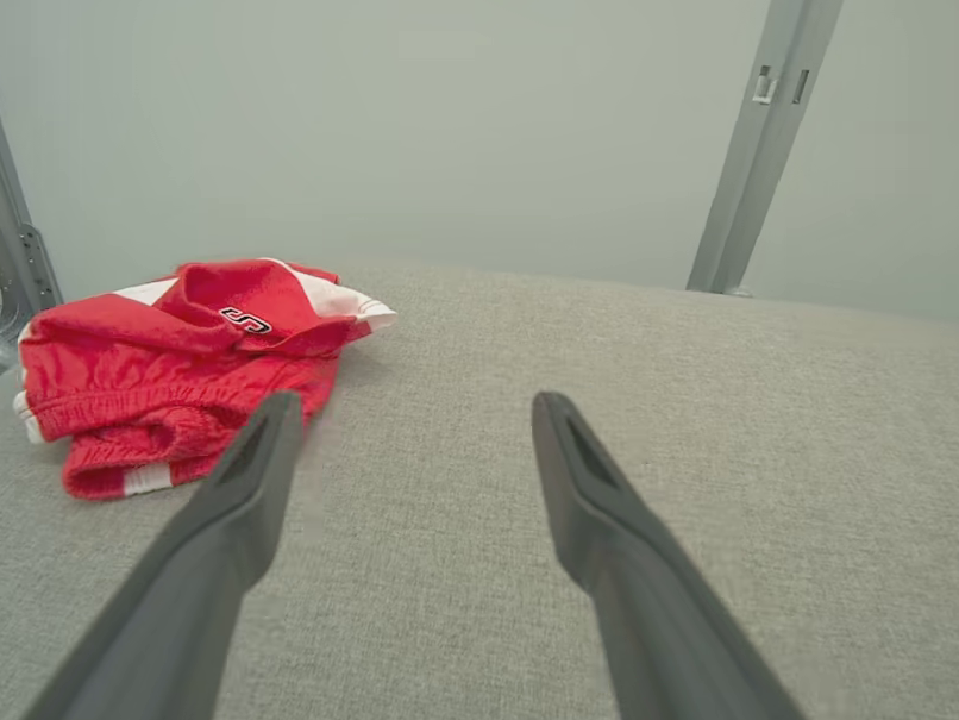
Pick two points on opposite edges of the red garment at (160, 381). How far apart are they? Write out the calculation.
Real span ≈ 17.0 cm
Endpoints: (26, 425), (389, 308)
Span in the image = √((389 - 26)² + (425 - 308)²) = 381 px
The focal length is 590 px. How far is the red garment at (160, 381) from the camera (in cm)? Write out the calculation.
Depth = focal length × real span / span in the image = 590 × 17.0 / 381 = 26.3 cm
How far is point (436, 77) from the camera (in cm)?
62.8
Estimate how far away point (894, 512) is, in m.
0.24
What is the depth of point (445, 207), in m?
0.71
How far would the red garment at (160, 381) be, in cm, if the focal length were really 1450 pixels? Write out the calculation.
Depth = focal length × real span / span in the image = 1450 × 17.0 / 381 = 64.7 cm
